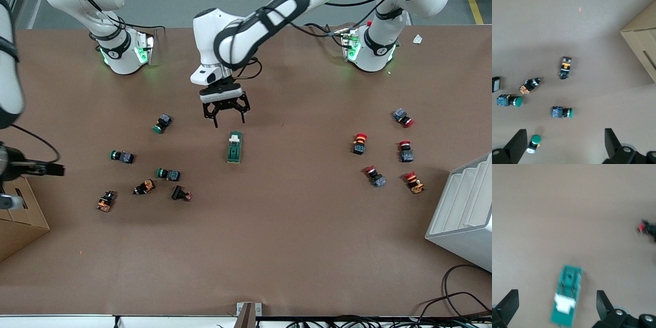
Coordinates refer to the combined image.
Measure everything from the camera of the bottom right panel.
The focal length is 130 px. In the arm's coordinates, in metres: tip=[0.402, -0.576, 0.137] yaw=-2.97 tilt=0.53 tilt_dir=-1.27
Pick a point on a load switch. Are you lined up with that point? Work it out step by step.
Load switch: pixel (568, 290)
Where the gripper would land: (564, 301)
Offset right in the image ~ 0.007 m
Offset up in the image ~ 0.021 m
Image right, in the arm's axes = (cos(yaw), sin(yaw)) = (cos(-2.97), sin(-2.97)) = (-0.985, -0.171)
Image up, in the arm's axes = (-sin(yaw), cos(yaw)) = (0.171, -0.985)
Move = offset right * image right + offset up * image up = 0.007 * (-0.985, -0.171) + 0.021 * (0.171, -0.985) = (-0.003, -0.022) m
Goal = tip + move = (0.402, -0.576) + (-0.003, -0.022) = (0.399, -0.598) m
Length of the move = sqrt((-0.003)**2 + (-0.022)**2) = 0.022 m
Lined up (within 0.02 m)? 0.022 >= 0.02, so no
